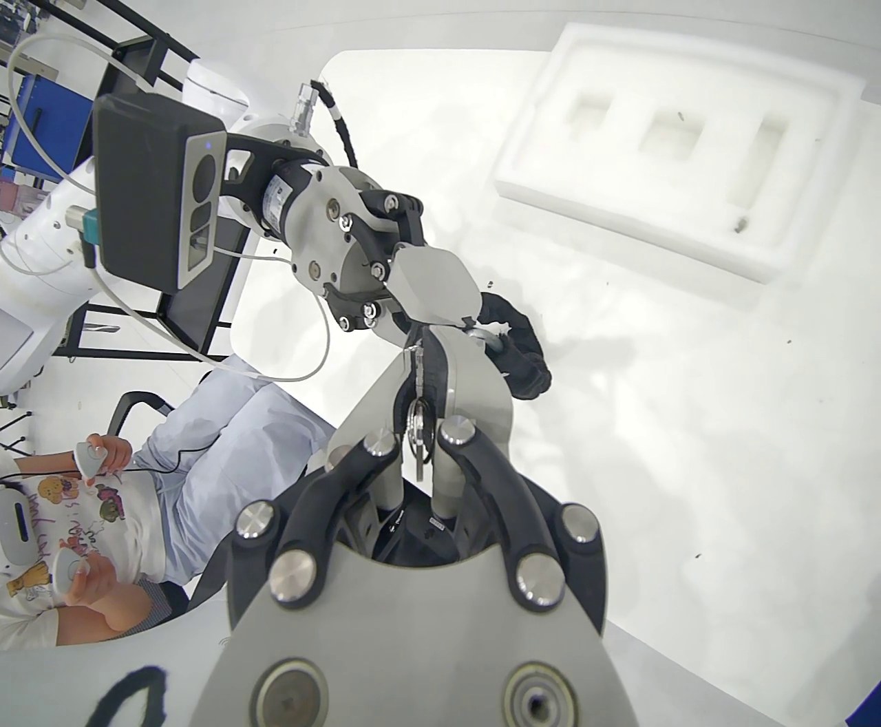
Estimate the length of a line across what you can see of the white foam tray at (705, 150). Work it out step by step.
Physical size ≈ 20.6 cm
Opposite edges: (643, 239), (709, 40)
Apparent size = sqrt((709 - 643)^2 + (239 - 40)^2) = 210 px
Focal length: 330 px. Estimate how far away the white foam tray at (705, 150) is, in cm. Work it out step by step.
Depth = focal length * physical size / apparent size = 330 * 20.6 / 210 = 32.4 cm
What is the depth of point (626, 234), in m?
0.350
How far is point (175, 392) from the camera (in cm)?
172.3
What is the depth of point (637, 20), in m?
0.865
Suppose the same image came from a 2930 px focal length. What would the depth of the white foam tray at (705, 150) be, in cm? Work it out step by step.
Depth = focal length * physical size / apparent size = 2930 * 20.6 / 210 = 287.4 cm
